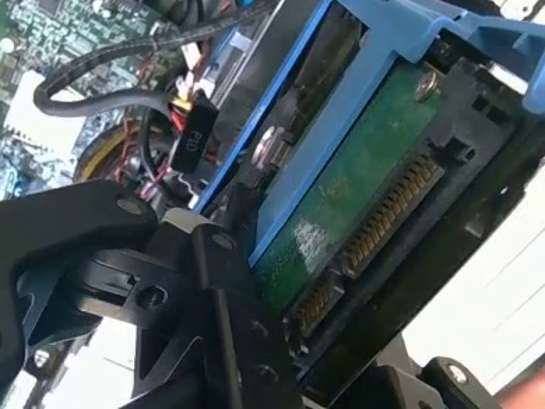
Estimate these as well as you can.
At what distance from the camera does point (166, 285) appear?
10.5cm.

how far away is point (510, 116) from the camera in this shot
8.7cm.

Tell me which of point (49, 39) and point (433, 122) is more distant from the lens.
Point (49, 39).

